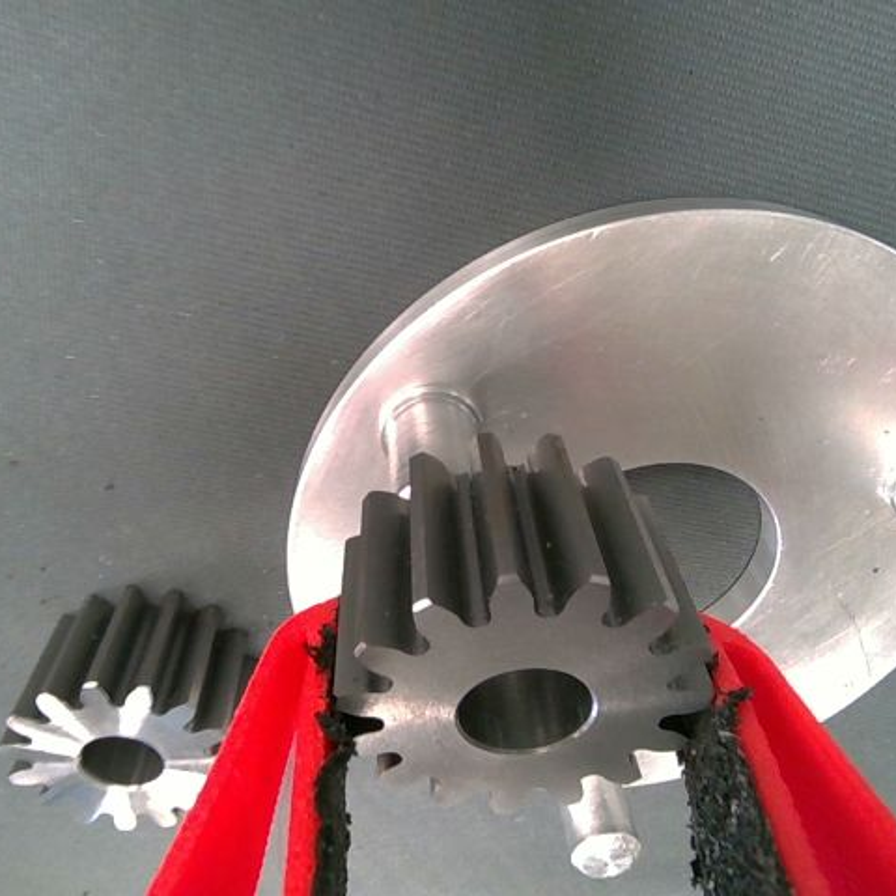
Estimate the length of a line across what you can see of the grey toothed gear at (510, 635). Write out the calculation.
Actual span ≈ 4.2 cm
Edge pixels: (455, 476), (568, 802)
Span in the image = √((568 − 455)² + (802 − 476)²) = 345 px
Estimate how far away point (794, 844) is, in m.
0.065
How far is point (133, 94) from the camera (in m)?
0.097
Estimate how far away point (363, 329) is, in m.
0.117
